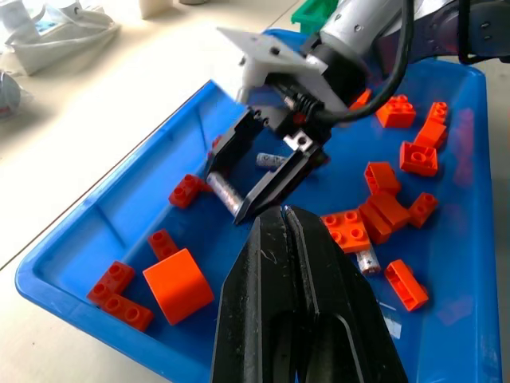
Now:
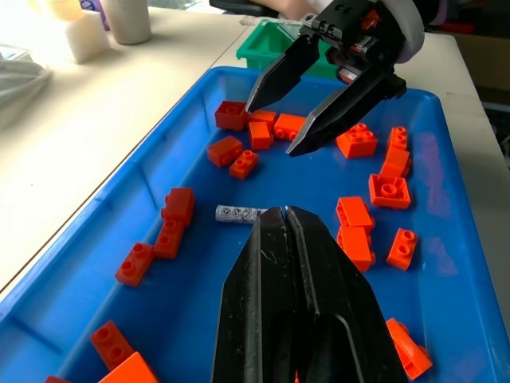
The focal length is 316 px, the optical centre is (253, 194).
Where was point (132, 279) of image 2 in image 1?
[182, 203]
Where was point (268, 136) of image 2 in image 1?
hidden
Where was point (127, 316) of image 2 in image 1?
[175, 230]
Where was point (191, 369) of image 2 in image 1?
[224, 276]
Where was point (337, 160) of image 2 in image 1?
[374, 128]
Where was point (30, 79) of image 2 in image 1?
[102, 30]
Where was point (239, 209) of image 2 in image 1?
[278, 157]
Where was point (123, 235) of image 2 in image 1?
[178, 165]
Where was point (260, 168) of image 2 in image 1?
hidden
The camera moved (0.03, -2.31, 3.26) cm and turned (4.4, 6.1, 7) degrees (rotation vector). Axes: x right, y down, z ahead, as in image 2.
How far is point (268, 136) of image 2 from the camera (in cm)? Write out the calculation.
Same point in image 1: hidden, so can't triangulate
Estimated depth ≈ 30.6 cm
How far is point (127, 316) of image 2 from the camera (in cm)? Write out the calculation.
Same point in image 1: (175, 230)
Lens distortion: small
Corrected for the turn = (175, 230) rotated by (-4.4, -6.1, -7) degrees = (144, 268)
Disparity in y = 268 − 316 = -48 px
Pixels from centre = 268 − 194 = 74 px
Depth = (focal length × move down − pixels from centre × move ahead) / disparity = (316 × (-2.31) − 74 × 3.26) / (-48) = (-729.96 − 241.24) / (-48) = -971.2 / (-48) = 20.2 cm
